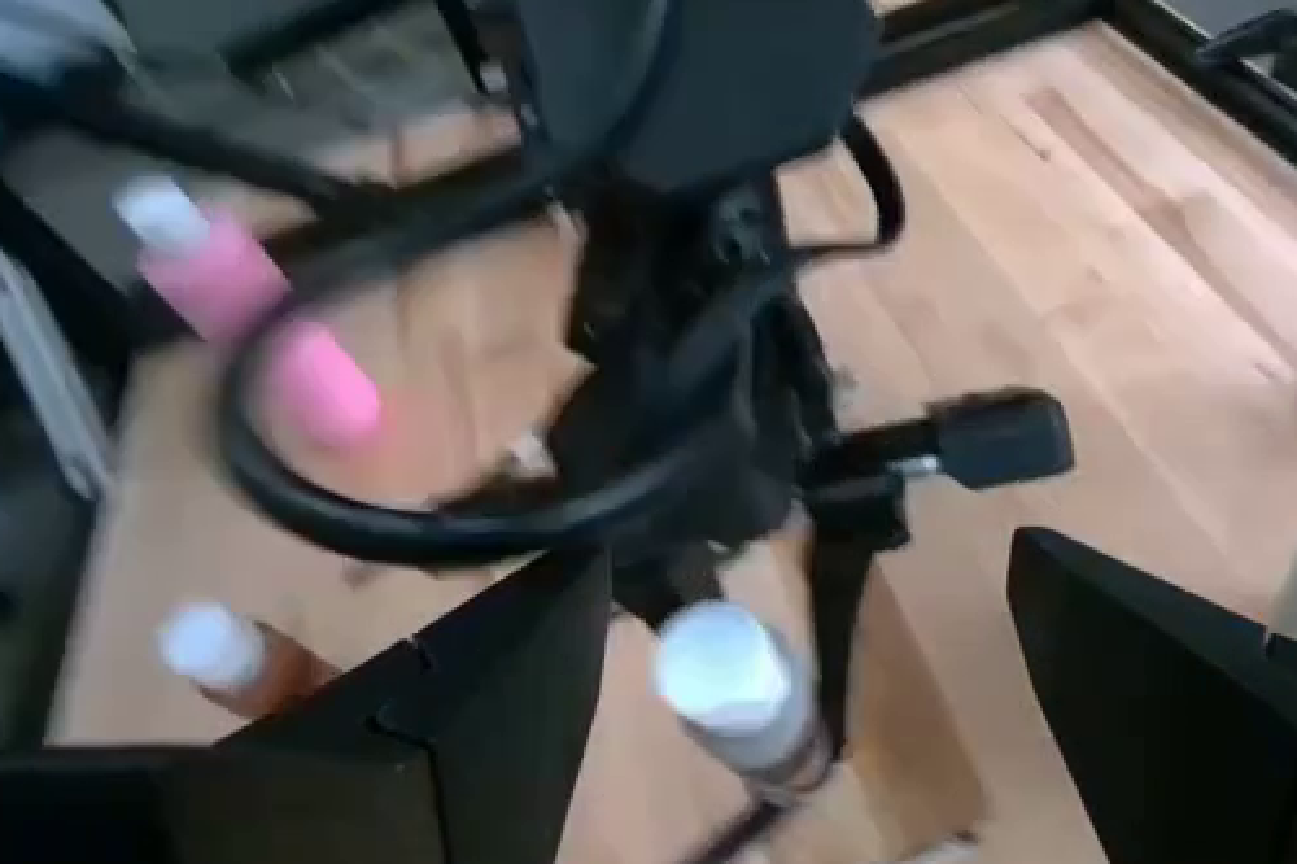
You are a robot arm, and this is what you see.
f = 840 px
how far away is the white cap seen at column 214, row 647 from the camera in this shot
Answer in a sentence. -> The camera depth at the white cap seen at column 214, row 647 is 30.8 cm.
Not the length, the width: how wide is the white cap seen at column 214, row 647? Answer in a sentence. -> The real width of the white cap seen at column 214, row 647 is roughly 3.7 cm.
